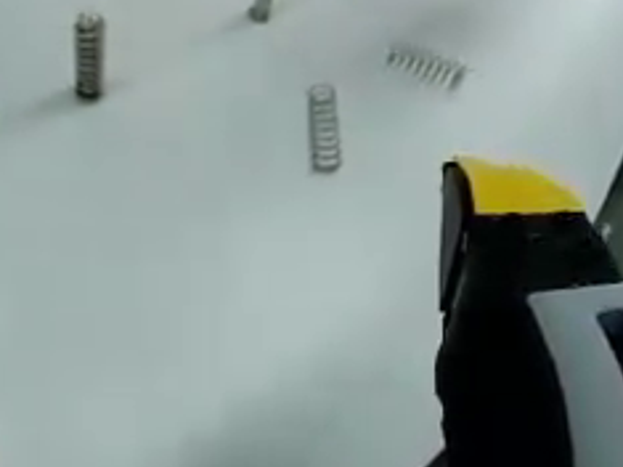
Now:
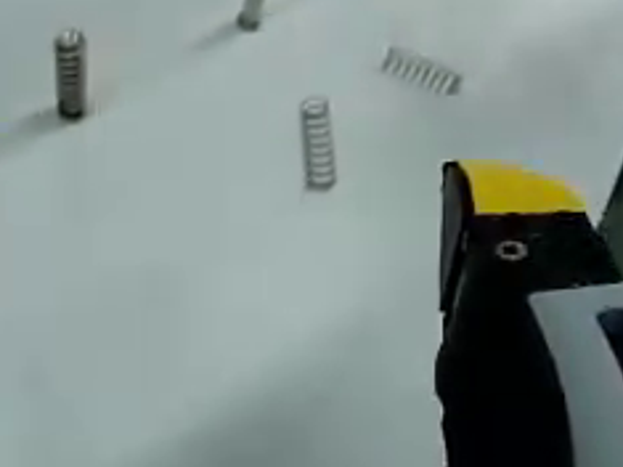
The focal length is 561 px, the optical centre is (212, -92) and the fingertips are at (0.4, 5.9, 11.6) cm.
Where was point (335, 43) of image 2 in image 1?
[343, 37]
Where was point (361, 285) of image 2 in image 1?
[366, 278]
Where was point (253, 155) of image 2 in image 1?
[260, 143]
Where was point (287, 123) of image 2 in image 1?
[295, 110]
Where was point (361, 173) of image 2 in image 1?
[365, 159]
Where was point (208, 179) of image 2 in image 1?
[217, 161]
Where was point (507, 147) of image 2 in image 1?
[507, 146]
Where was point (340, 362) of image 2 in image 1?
[348, 364]
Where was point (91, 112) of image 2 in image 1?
[107, 94]
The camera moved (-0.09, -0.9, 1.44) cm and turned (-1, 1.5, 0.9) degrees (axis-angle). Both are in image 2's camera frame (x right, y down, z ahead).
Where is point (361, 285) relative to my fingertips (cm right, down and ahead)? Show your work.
Same point in image 1: (366, 278)
Lens distortion: too large to triangulate
Depth ≈ 20.7 cm
Right of the camera ≈ 6.8 cm
Down from the camera ≈ 17.1 cm
From the fingertips = (right, down, depth) - fingertips = (6.8, 17.1, 20.7) - (0.4, 5.9, 11.6) = (6.4, 11.2, 9.1) cm
Would the fingertips close on that exact spot? no
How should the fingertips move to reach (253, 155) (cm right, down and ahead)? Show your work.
Same point in image 1: (260, 143)
Lens distortion: too large to triangulate
Depth ≈ 26.7 cm
Right of the camera ≈ 2.1 cm
Down from the camera ≈ 12.6 cm
From the fingertips = (right, down, depth) - fingertips = (2.1, 12.6, 26.7) - (0.4, 5.9, 11.6) = (1.7, 6.7, 15.1) cm
Would the fingertips close on that exact spot? no
